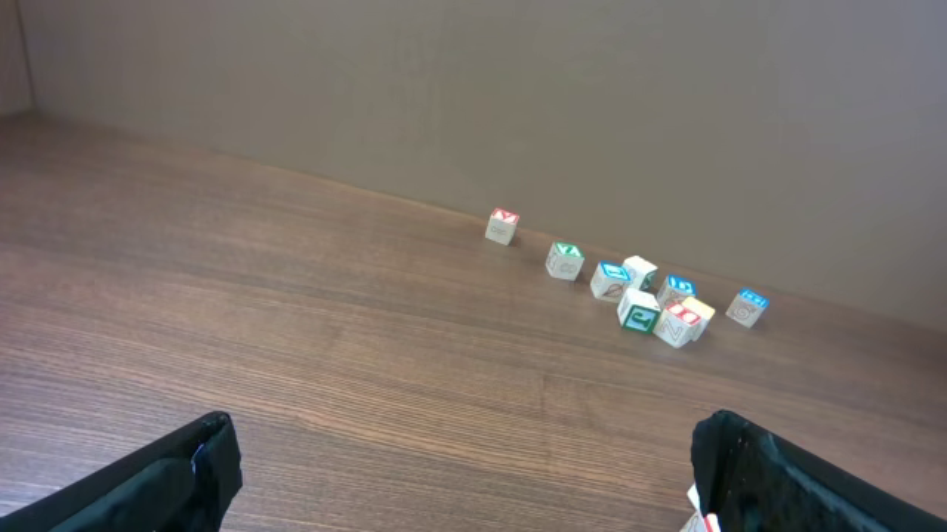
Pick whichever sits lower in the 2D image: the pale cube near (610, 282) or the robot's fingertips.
The robot's fingertips.
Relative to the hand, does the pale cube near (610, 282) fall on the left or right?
Right.
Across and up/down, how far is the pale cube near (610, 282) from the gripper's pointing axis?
5.6 inches to the right, 6.6 inches down.
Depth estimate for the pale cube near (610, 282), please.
~20.0 inches.
